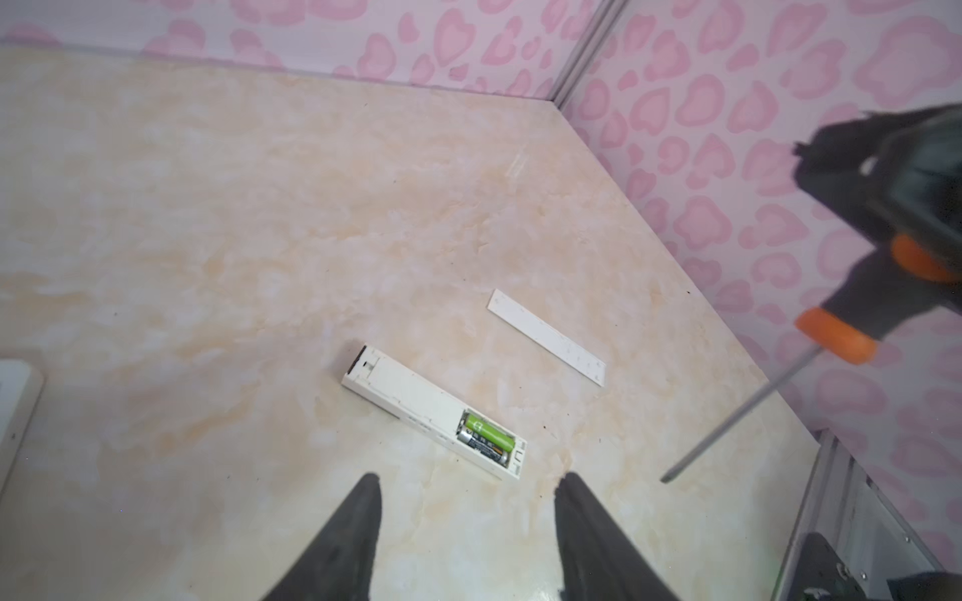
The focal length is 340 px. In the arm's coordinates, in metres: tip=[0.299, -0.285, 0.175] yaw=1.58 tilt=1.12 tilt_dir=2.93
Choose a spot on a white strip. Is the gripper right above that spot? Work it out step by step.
White strip: at (559, 345)
Where the gripper would land: (359, 529)
Error right in the image ≈ 0.185 m
Error up in the image ≈ 0.159 m
Image right, in the arm's axes = (cos(yaw), sin(yaw)) = (cos(1.58), sin(1.58)) = (-0.009, 1.000)
Image up, in the arm's axes = (-sin(yaw), cos(yaw)) = (-1.000, -0.009)
Move = error right * image right + error up * image up = 0.185 * (-0.009, 1.000) + 0.159 * (-1.000, -0.009) = (-0.161, 0.184) m
Target = tip + move = (0.299, -0.285) + (-0.161, 0.184) = (0.138, -0.101) m
Length of the move = sqrt((-0.161)^2 + 0.184^2) = 0.244 m
Lined up (within 0.02 m)? 0.244 >= 0.02, so no
